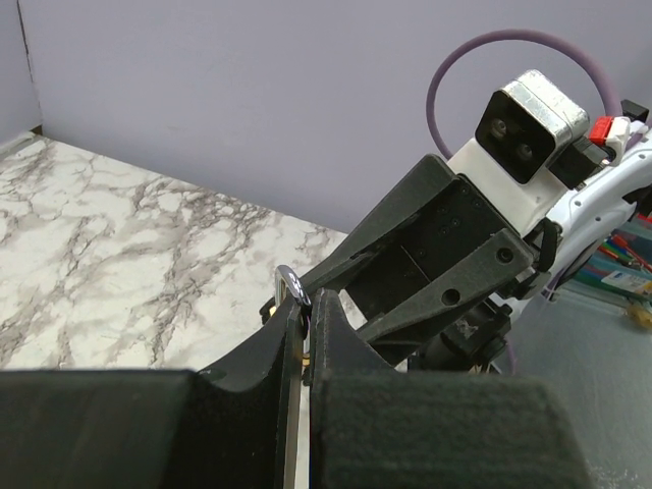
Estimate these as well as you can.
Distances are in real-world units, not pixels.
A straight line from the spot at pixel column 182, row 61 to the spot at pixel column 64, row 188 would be 28.2 centimeters long.
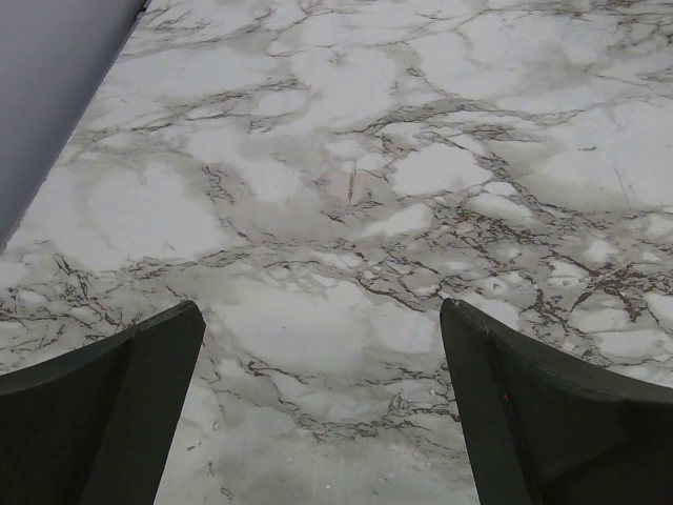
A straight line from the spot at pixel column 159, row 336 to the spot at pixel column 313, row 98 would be 22.8 centimeters long.
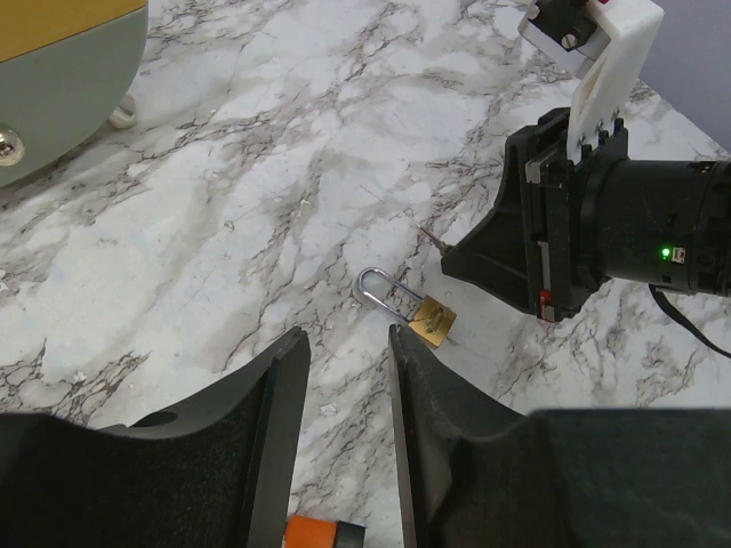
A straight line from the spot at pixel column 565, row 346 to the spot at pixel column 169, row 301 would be 28.4 centimeters long.
